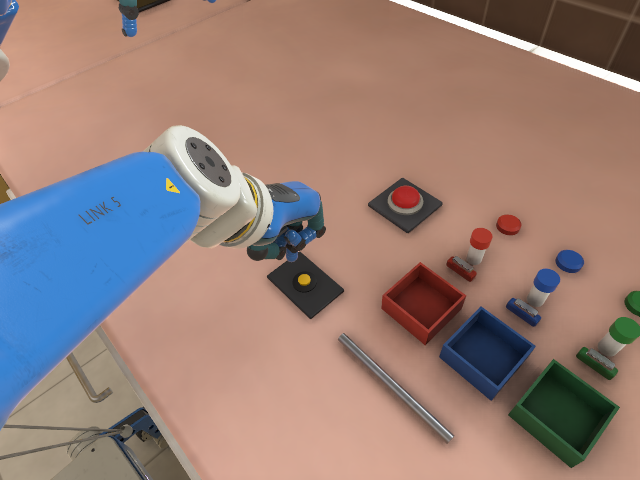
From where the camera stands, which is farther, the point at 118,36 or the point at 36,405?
the point at 36,405

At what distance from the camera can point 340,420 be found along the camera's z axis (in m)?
0.473

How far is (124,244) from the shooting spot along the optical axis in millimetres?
203

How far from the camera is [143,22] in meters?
1.115

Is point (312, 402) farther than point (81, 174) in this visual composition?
Yes

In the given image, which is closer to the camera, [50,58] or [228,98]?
[228,98]

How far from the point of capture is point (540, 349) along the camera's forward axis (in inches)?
20.01

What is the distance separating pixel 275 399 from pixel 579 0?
0.882 m

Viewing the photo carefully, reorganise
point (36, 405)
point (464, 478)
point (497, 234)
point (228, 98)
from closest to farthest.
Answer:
point (464, 478) → point (497, 234) → point (228, 98) → point (36, 405)

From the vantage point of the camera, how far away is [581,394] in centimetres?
46.1

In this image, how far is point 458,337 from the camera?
20.04 inches

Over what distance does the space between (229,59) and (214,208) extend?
0.780 meters

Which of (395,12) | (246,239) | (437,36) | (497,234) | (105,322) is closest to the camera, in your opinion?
(246,239)

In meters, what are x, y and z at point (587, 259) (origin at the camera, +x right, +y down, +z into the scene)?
(0.353, 0.026, 0.582)

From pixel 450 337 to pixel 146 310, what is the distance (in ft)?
1.253

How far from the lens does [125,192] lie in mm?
224

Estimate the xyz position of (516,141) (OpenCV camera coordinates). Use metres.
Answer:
(0.330, -0.165, 0.739)

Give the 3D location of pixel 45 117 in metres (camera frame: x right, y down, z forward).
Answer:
(-0.544, -0.243, 0.873)

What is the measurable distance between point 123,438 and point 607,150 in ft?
4.238

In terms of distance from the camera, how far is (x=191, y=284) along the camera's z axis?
597 mm

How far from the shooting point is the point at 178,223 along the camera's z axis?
0.811 ft

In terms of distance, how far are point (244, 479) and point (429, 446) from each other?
0.190m

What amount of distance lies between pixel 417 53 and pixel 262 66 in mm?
331
